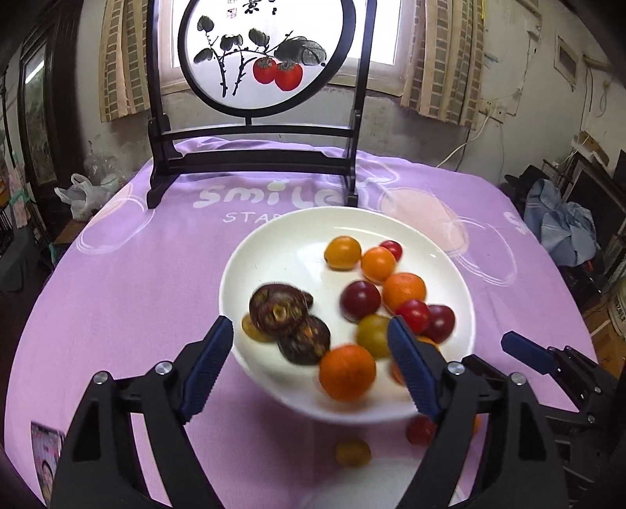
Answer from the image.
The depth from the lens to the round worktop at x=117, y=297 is 0.214 m.
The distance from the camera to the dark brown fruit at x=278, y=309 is 0.168 m.
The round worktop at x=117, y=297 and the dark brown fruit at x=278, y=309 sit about 0.208 m from each other.
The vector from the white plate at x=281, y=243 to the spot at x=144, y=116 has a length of 1.098 m.
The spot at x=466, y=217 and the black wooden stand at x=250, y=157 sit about 0.396 m from each other.
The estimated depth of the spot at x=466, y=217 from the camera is 0.362 m.
